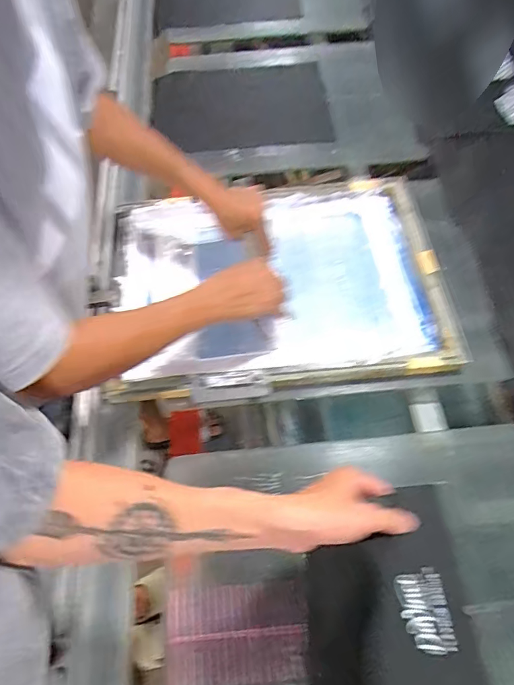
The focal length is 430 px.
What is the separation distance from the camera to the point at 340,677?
0.507 m

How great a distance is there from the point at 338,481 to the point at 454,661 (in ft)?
0.999

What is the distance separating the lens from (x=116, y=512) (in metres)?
0.357

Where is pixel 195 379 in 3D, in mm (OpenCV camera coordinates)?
(-95, 58, 667)

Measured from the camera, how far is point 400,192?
2.911ft

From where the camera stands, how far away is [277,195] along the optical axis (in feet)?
2.853

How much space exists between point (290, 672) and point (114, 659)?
0.706 feet

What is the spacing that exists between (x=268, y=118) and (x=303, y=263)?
755mm

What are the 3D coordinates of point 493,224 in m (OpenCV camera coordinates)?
(0.475, -0.237, 0.865)

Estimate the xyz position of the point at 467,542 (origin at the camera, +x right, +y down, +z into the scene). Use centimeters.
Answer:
(28.4, 26.8, 57.8)

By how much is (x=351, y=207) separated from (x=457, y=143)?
14.97 inches

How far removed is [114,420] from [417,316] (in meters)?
0.532

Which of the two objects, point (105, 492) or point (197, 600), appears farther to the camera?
point (197, 600)

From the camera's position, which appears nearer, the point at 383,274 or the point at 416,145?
the point at 383,274

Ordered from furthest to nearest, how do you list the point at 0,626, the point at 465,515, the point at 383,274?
1. the point at 383,274
2. the point at 465,515
3. the point at 0,626

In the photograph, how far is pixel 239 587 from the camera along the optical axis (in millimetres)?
552

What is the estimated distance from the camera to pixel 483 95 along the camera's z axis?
111.8cm

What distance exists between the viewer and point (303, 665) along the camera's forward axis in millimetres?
514

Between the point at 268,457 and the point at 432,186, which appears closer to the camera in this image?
the point at 268,457

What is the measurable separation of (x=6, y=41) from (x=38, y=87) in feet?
0.344

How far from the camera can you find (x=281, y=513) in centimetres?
39.1

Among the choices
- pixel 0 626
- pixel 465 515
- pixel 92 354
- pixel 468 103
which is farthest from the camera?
pixel 468 103

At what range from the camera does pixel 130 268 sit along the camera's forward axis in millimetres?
766
